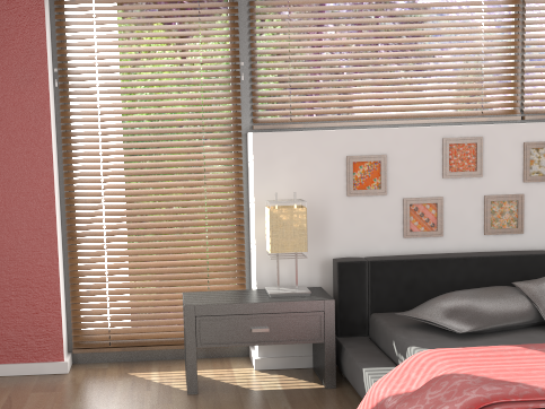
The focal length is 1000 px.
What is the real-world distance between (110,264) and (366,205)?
54.2 inches

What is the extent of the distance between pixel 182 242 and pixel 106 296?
498mm

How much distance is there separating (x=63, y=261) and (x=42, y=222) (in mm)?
320

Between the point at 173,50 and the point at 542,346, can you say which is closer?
the point at 542,346

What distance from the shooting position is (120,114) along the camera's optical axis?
526 centimetres

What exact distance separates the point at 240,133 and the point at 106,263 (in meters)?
0.99

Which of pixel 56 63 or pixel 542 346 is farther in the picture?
pixel 56 63

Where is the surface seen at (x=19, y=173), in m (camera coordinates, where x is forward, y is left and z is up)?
(4.99, 1.27, 0.16)

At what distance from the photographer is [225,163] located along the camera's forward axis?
5279 mm

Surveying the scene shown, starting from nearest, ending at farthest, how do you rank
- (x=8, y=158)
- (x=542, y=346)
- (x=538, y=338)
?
(x=542, y=346)
(x=538, y=338)
(x=8, y=158)

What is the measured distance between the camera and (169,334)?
5313mm

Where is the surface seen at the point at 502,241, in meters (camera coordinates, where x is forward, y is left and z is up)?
(5.18, -1.16, -0.19)

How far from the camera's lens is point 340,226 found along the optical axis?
5.09 m

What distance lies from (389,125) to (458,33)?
1.91 feet

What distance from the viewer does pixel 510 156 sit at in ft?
16.9

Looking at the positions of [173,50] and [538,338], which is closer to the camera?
[538,338]

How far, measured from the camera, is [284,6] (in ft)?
17.5

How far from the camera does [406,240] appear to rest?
16.8 ft

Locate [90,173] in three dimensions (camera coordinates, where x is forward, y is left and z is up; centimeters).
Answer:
(521, 95, 16)

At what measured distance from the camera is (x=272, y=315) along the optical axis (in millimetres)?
4631

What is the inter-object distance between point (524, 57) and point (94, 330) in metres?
2.70

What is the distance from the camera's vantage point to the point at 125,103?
522cm

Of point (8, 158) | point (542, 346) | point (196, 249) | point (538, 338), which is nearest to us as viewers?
point (542, 346)
